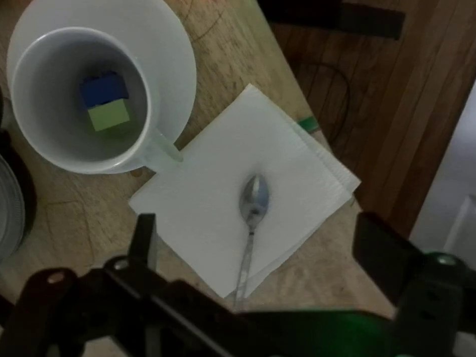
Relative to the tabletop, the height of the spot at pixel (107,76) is 0.042 m.
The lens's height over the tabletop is 0.355 m.
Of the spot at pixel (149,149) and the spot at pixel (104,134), the spot at pixel (104,134) is lower.
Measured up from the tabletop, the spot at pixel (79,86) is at 0.041 m.
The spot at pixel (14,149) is 0.000 m above the tabletop.
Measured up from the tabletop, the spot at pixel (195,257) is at 0.000 m.
